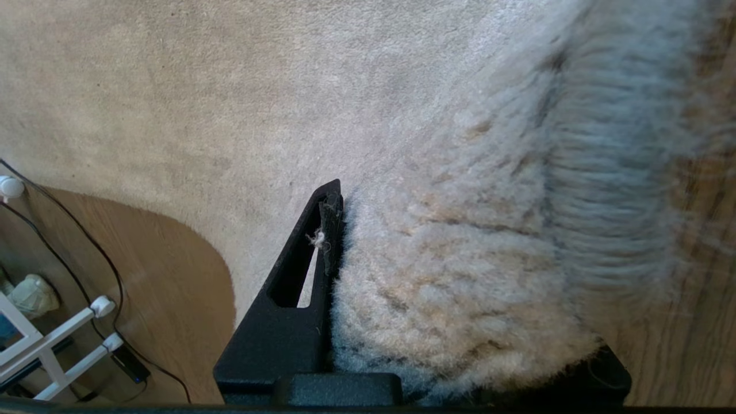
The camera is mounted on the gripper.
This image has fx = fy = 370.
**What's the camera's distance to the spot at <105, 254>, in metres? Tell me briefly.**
The distance between the lens and the spot at <105, 254> is 0.836 metres.

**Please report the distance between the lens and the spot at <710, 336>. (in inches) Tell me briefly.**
Looking through the camera, the spot at <710, 336> is about 13.8 inches away.

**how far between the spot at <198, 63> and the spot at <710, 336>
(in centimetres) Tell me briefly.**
The 3D distance between the spot at <198, 63> and the spot at <710, 336> comes to 60.7 centimetres.

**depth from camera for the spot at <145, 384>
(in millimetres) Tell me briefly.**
In this image, the depth of the spot at <145, 384> is roughly 1155 millimetres.

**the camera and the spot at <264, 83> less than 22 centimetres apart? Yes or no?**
No.

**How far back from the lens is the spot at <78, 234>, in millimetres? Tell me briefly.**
The spot at <78, 234> sits 848 millimetres from the camera.

